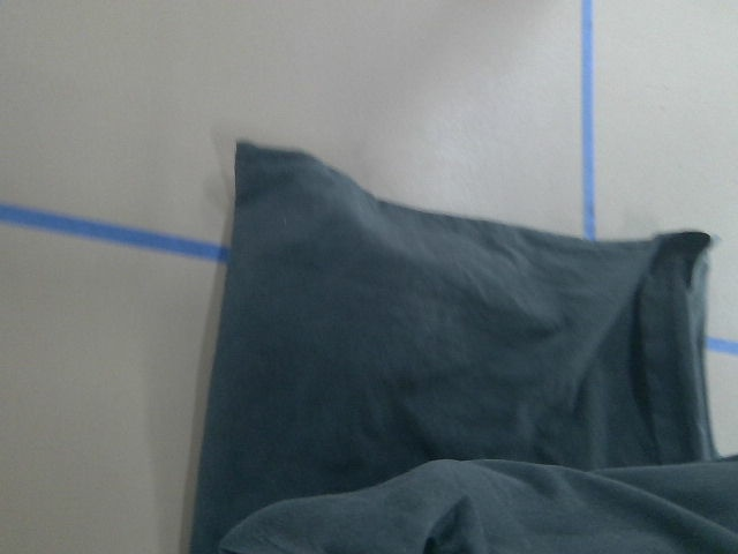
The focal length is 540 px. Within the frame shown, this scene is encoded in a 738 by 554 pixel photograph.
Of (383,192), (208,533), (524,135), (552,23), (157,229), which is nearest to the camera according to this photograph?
(208,533)

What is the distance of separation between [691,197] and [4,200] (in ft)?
1.480

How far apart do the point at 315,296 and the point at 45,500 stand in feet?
0.541

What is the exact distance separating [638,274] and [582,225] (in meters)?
0.049

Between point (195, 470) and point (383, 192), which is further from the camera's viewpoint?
point (383, 192)

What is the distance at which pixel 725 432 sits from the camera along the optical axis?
1.183 feet

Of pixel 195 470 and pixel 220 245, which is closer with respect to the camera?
pixel 195 470

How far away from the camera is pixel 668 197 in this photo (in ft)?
1.301

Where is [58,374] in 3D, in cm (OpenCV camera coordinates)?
(-15.7, 4.8, 27.1)

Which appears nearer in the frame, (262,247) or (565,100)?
(262,247)

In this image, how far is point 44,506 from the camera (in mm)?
257

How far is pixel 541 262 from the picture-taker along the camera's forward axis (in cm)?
35.2

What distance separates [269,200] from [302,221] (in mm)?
24

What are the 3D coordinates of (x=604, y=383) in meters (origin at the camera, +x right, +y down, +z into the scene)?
(0.148, 0.065, 0.338)

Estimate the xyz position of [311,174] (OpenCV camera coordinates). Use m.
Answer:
(-0.034, -0.062, 0.315)

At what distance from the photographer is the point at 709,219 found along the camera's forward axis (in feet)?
1.316

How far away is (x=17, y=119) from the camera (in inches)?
11.51

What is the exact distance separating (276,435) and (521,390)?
0.473 feet

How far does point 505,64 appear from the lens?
0.386 meters

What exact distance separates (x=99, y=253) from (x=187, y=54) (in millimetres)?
133

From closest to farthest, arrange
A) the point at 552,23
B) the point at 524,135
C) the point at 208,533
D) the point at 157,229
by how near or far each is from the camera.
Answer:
the point at 208,533 < the point at 157,229 < the point at 524,135 < the point at 552,23

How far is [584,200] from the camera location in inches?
14.82

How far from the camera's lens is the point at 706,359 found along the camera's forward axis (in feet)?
1.216
